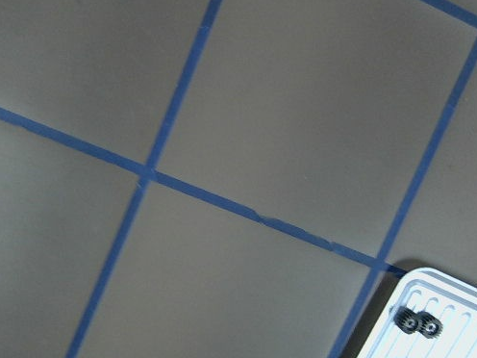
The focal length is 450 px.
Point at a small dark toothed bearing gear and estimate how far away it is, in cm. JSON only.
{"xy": [431, 327], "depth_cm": 44.0}
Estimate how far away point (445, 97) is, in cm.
40.9
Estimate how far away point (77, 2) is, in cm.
37.8
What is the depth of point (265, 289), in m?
0.430
